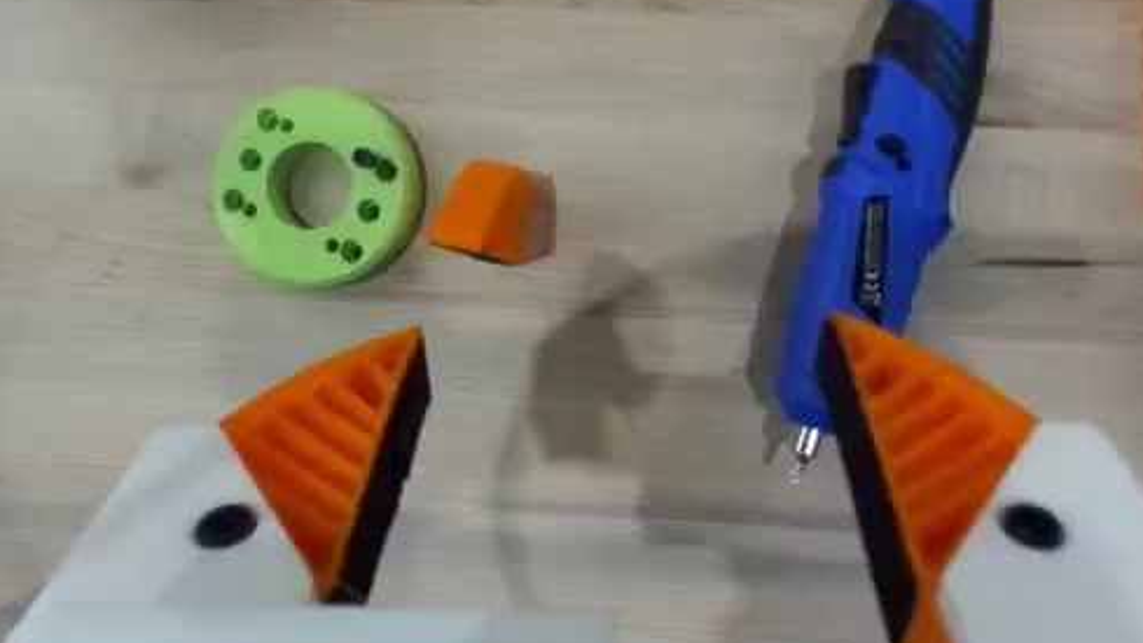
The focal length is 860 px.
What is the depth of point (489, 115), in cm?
38.8
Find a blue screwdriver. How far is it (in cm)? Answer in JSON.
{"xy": [912, 92], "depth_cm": 33.9}
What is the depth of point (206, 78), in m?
0.396
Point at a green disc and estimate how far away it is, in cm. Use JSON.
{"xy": [305, 120], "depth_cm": 37.2}
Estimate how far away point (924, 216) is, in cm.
33.8
